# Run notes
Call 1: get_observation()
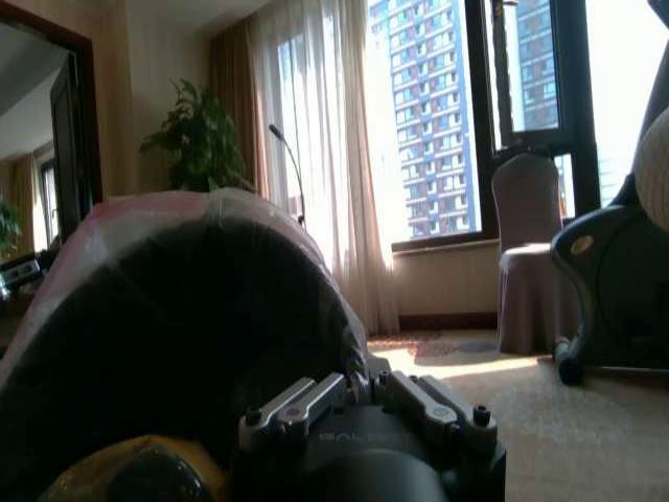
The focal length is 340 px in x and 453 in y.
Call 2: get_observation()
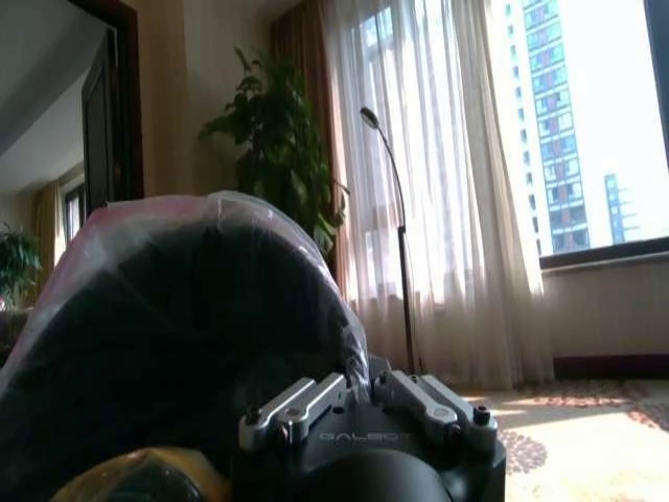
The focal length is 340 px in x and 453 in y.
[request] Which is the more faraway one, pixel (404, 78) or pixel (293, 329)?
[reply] pixel (404, 78)
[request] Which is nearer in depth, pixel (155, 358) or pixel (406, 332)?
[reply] pixel (155, 358)
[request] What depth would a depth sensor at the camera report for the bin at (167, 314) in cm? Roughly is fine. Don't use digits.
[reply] twenty-one centimetres
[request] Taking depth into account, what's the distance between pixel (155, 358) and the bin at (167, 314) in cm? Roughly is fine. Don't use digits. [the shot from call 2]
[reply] two centimetres
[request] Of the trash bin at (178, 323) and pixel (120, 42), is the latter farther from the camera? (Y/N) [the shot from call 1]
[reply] Y
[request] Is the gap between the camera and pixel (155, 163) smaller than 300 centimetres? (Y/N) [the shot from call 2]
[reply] Y
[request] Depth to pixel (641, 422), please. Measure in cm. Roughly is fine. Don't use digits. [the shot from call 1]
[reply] one hundred five centimetres
